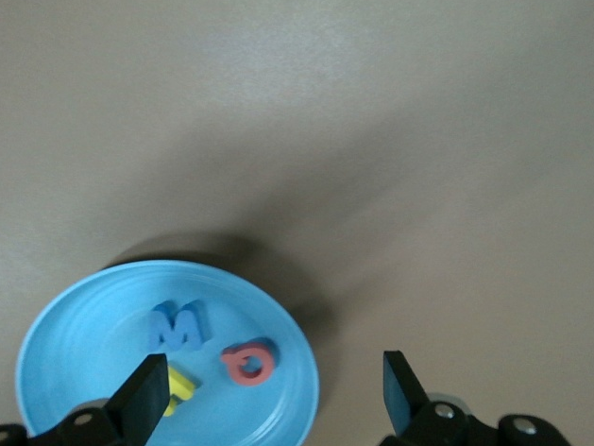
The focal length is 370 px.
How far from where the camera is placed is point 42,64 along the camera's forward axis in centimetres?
21.0

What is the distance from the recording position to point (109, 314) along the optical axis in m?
0.25

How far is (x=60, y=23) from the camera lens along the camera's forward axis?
205mm

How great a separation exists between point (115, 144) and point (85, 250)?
0.246 feet

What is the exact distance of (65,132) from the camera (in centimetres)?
22.1

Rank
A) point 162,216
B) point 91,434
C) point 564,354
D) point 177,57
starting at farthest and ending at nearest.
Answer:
point 564,354 → point 162,216 → point 177,57 → point 91,434

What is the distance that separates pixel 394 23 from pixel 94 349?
0.957 ft

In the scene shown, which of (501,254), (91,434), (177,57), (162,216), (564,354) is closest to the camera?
(91,434)

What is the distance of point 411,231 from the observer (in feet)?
0.82

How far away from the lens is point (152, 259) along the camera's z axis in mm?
246

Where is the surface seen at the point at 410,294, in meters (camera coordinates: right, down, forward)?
(0.082, 0.052, 0.263)

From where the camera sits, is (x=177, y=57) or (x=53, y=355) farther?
(x=53, y=355)

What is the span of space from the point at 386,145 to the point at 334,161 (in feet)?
0.11

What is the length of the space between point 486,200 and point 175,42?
22.2cm

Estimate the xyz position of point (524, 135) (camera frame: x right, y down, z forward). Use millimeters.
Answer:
(149, -57, 236)

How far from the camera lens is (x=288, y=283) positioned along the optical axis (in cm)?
25.6

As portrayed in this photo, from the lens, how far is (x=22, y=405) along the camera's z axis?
0.788 ft

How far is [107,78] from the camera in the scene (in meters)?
0.21

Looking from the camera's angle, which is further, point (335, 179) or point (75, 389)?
point (75, 389)

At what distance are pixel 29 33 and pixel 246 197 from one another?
0.15 m

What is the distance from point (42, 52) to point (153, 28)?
0.212 ft

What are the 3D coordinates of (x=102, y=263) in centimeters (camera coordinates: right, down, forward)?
(-13.1, 2.7, 24.5)
